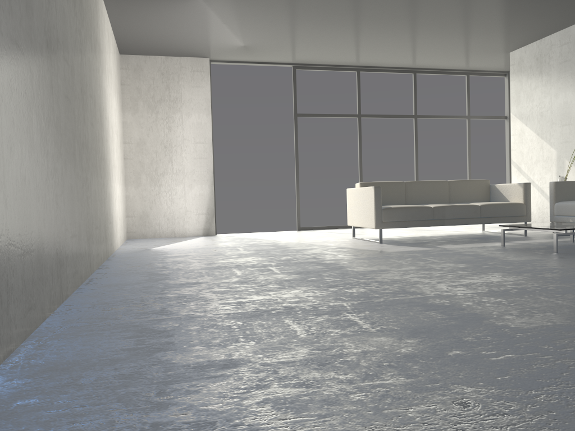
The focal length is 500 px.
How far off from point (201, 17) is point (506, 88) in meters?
5.44

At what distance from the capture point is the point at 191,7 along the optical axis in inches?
203

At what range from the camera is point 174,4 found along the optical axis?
5074 millimetres

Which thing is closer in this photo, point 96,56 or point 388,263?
point 388,263

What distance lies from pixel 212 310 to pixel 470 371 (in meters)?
1.19

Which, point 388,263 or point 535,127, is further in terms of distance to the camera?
point 535,127

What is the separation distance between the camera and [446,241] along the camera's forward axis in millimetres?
5195

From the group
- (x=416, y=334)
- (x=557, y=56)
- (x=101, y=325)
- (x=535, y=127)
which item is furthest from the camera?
(x=535, y=127)

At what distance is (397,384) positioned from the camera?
1285 millimetres

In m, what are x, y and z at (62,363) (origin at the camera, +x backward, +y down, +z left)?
(-1.54, 0.46, 0.70)

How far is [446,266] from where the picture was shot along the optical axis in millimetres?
3345

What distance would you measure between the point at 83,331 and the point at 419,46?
20.1 feet

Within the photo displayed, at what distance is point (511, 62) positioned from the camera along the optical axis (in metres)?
7.13

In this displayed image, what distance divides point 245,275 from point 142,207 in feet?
13.2

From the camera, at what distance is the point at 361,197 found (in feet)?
17.8

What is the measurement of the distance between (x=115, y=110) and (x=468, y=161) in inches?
219

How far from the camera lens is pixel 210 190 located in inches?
277

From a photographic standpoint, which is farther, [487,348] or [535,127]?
[535,127]

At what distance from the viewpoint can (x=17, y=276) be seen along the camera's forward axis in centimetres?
175

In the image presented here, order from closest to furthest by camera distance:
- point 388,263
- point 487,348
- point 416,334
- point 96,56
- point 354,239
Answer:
point 487,348
point 416,334
point 388,263
point 96,56
point 354,239

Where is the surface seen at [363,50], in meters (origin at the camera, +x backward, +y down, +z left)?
(-6.86, -2.27, -1.04)

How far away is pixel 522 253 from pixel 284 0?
3.31m

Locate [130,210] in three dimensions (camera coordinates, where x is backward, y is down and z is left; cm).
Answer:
(-679, -7, 214)
